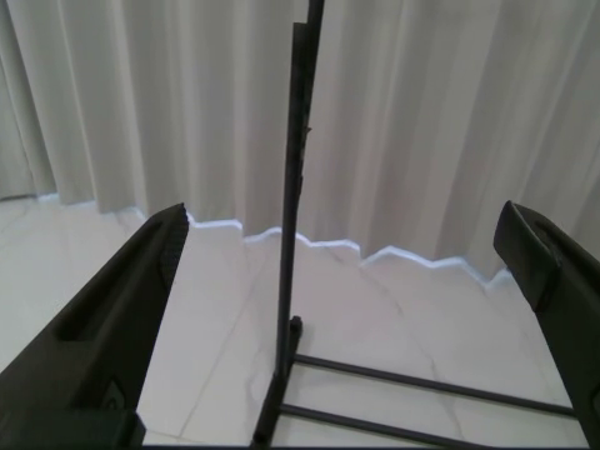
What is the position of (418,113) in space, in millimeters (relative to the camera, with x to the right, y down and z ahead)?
(353, -332, 1196)

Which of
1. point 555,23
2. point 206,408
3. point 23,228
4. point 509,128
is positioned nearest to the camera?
point 206,408

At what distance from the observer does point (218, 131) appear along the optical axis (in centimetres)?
133.8

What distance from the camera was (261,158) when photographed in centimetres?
133.1

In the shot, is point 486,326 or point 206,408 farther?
point 486,326

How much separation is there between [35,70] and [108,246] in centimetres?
60.4

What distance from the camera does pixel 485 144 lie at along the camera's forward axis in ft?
3.91

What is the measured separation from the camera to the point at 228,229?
1469 millimetres

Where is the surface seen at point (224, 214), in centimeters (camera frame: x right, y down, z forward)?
(-27.4, -3.8, 150.0)

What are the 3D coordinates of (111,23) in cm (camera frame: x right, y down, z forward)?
(-55.8, -60.1, 121.4)

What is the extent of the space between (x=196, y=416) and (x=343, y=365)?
35.1cm

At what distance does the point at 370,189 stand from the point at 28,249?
1.10m

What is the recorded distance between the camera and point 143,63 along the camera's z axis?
1251 mm

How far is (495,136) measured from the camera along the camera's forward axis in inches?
46.49

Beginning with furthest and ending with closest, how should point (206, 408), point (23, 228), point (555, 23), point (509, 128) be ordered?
point (23, 228) > point (509, 128) > point (555, 23) > point (206, 408)

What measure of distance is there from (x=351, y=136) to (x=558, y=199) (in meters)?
0.65

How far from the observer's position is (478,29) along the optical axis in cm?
104.9

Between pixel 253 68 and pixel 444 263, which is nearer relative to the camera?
pixel 253 68

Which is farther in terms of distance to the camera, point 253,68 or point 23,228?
point 23,228

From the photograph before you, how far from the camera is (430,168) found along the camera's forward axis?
1.27 m

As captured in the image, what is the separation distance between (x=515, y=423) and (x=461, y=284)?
0.51 m

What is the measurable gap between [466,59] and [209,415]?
1097 mm

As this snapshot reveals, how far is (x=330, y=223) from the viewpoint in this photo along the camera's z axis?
141.9 cm
